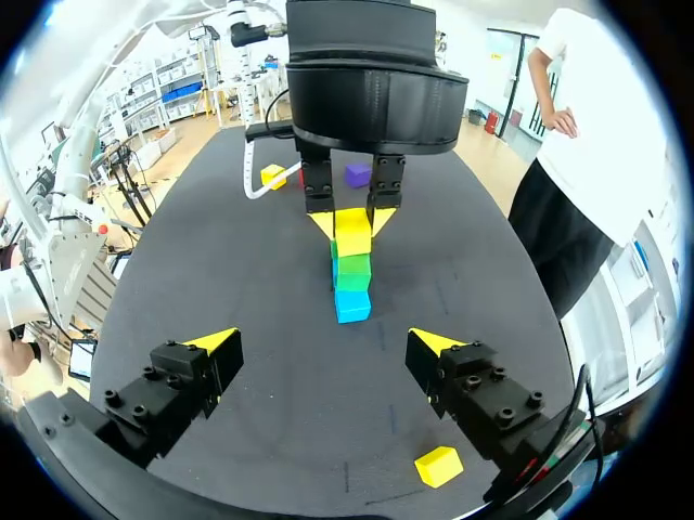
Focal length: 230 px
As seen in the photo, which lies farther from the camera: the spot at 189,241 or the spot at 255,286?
the spot at 189,241
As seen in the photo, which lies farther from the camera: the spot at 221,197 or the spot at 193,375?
the spot at 221,197
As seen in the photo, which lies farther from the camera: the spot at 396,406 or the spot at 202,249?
the spot at 202,249
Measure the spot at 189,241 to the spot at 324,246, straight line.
~20.6 cm
